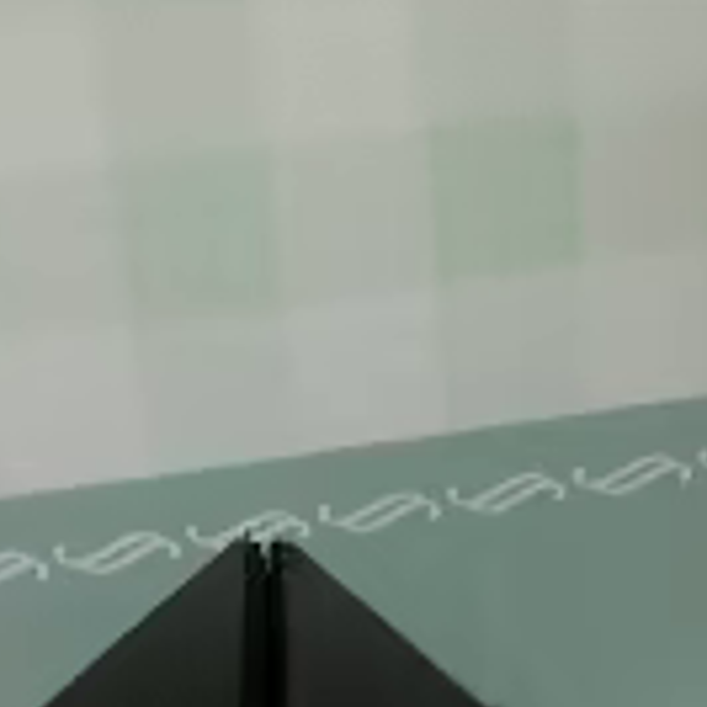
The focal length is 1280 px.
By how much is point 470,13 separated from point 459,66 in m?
0.01

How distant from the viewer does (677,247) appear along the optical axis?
0.34 metres

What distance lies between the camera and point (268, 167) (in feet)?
1.05

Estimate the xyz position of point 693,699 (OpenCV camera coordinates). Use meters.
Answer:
(0.097, 0.099, 0.368)

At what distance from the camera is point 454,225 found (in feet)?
1.09

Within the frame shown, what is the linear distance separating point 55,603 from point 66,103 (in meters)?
0.13

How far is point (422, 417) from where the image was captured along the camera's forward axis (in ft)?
1.12

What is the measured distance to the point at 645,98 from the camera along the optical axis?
1.084 ft

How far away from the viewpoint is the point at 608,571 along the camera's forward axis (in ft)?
1.17

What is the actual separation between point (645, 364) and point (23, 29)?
0.595 ft

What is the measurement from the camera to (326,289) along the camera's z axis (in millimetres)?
330

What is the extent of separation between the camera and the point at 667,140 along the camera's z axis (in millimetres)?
334

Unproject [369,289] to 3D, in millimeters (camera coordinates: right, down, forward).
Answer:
(4, -16, 332)

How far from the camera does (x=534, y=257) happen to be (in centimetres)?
33.6

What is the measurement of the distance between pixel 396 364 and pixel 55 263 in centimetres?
9.1

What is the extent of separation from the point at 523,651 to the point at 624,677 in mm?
31

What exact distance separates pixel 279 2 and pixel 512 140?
6.8 cm

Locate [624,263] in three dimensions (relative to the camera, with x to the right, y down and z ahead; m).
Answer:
(0.071, -0.024, 0.339)
